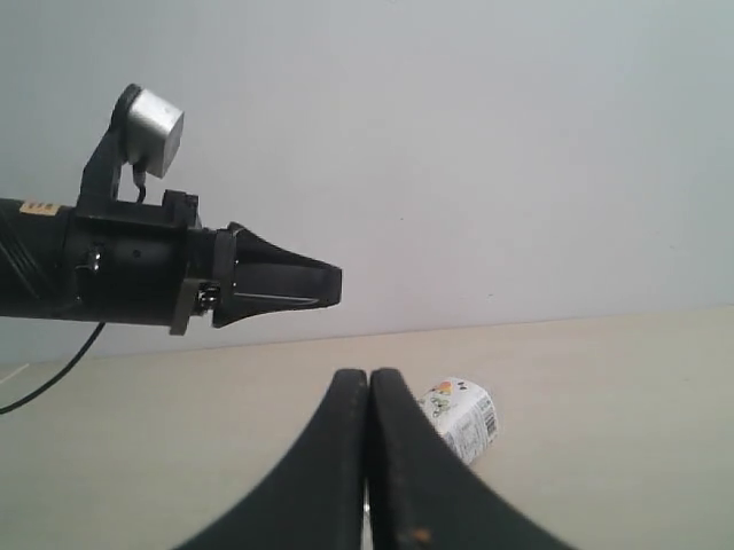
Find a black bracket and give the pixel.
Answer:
[109, 172]

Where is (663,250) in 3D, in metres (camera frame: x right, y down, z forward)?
(0.340, -0.003, 0.651)

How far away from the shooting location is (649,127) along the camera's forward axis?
1.990 ft

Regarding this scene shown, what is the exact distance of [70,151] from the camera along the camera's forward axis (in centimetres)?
79.0

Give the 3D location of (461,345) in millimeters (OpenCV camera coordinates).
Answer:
(121, 116, 708)

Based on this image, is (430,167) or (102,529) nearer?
(102,529)

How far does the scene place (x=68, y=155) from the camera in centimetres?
79.2

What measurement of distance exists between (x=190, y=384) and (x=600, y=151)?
1.962 ft

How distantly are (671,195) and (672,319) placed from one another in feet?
0.47

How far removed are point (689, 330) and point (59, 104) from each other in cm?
82.8

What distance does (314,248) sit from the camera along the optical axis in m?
0.77

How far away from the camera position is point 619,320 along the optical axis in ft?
2.23

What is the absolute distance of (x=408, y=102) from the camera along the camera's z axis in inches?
25.97

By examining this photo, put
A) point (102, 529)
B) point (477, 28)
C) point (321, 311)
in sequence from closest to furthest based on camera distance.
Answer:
point (102, 529), point (477, 28), point (321, 311)

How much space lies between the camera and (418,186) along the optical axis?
0.70 metres

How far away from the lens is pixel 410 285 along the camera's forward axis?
0.76 meters

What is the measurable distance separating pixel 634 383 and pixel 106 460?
57.9 cm

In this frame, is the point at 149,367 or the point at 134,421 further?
the point at 149,367
